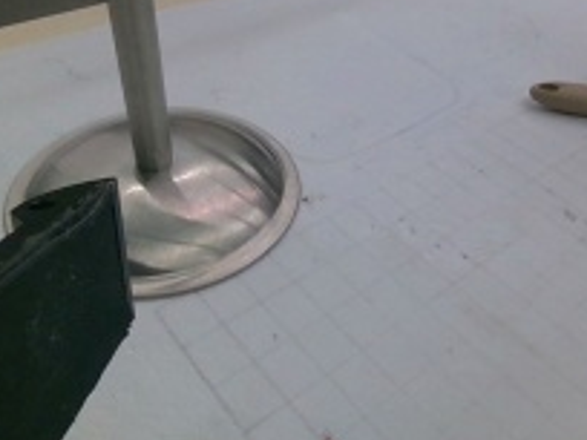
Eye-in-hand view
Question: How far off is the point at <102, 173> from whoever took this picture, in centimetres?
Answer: 34.6 centimetres

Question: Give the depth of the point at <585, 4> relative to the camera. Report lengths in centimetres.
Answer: 54.7 centimetres

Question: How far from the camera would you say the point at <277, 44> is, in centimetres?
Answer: 46.8 centimetres

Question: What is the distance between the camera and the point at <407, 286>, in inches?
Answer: 11.8 inches

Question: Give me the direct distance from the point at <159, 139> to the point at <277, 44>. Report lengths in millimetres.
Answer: 180 millimetres

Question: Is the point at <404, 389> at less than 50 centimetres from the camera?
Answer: yes

